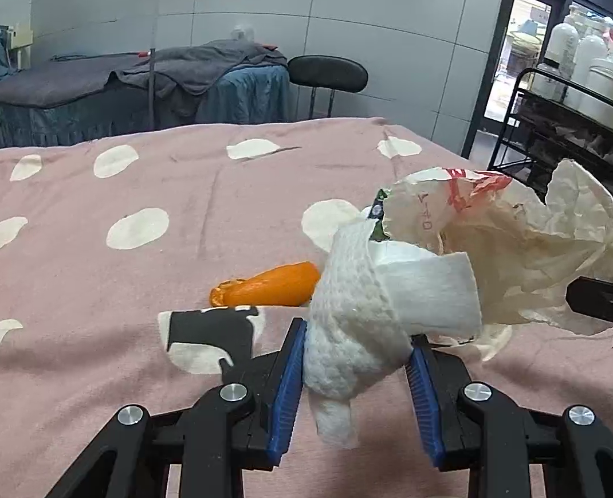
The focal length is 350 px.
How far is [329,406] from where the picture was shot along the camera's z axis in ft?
0.357

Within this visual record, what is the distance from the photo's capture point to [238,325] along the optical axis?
0.670 feet

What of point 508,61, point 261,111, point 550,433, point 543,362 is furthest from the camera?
point 508,61

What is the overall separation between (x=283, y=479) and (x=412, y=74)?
1405 millimetres

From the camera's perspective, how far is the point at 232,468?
5.8 cm

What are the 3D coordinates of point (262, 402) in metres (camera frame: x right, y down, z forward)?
(-0.012, 0.038, 0.082)

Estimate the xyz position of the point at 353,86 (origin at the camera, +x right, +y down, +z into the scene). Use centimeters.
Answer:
(16.4, -60.9, 121.7)

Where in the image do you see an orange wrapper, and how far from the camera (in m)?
(270, 291), 0.231 m

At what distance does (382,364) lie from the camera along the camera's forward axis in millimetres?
101

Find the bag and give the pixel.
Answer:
[510,243]

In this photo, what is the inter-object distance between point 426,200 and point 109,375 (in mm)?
206

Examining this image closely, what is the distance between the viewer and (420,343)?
99 millimetres

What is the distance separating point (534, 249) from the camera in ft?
0.477

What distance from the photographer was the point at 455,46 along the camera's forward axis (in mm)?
1097

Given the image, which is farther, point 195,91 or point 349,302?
point 195,91

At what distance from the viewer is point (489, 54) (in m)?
1.063

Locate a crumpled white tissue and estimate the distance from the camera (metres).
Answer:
[385, 300], 0.102 metres

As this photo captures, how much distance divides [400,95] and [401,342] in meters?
1.392

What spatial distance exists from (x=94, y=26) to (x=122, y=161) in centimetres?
192.3

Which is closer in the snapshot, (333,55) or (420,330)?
(420,330)

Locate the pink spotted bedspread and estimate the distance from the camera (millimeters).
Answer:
(126, 311), 237 millimeters
